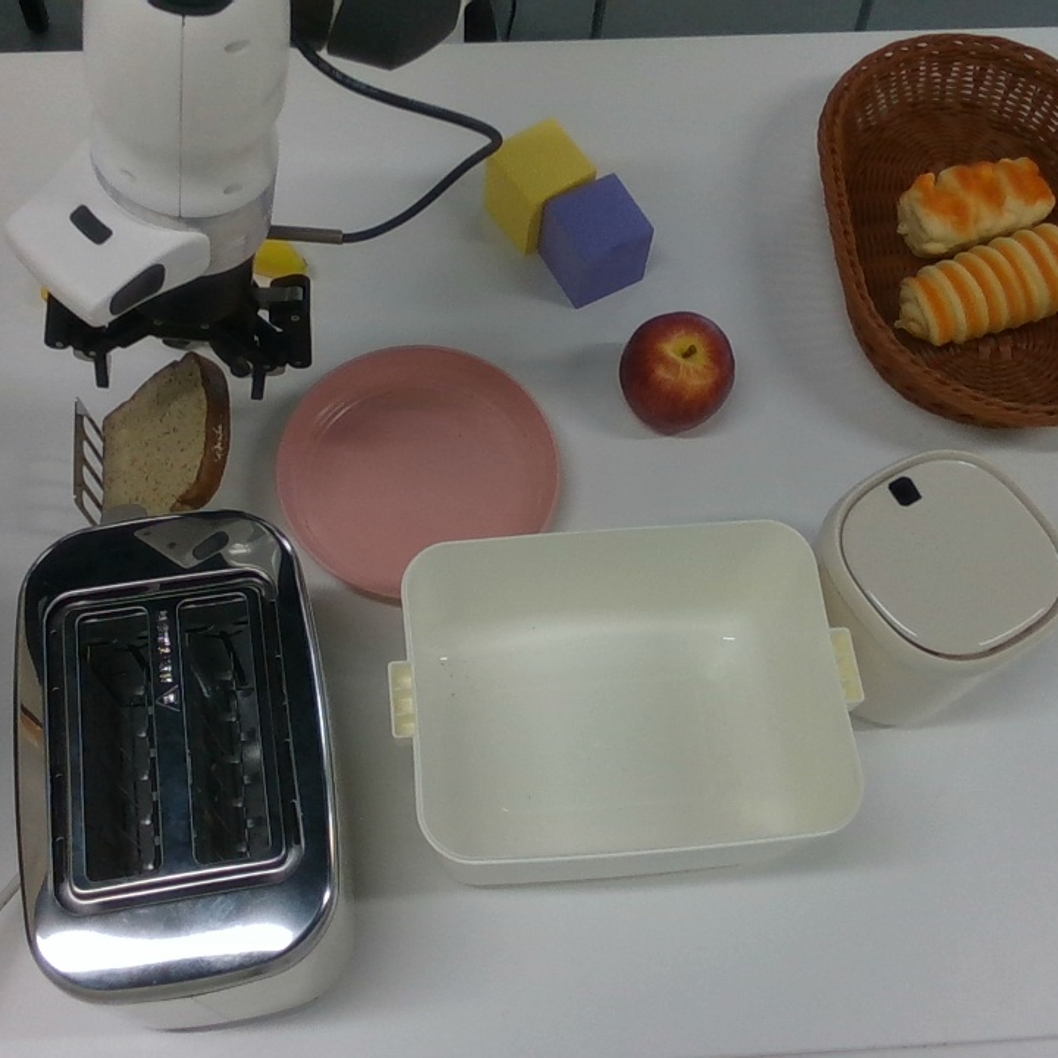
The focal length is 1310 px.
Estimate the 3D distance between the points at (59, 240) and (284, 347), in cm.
19.0
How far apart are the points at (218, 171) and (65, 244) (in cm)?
8.4
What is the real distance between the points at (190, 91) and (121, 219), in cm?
9.7
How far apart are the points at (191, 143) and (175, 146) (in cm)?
0.7
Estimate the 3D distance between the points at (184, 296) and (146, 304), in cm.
2.6
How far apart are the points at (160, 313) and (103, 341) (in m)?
0.082
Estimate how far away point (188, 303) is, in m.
0.682
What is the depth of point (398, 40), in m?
0.617
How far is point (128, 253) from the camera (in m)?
0.611
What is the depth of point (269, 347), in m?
0.784
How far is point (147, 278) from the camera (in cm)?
62.2
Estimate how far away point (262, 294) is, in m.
0.739
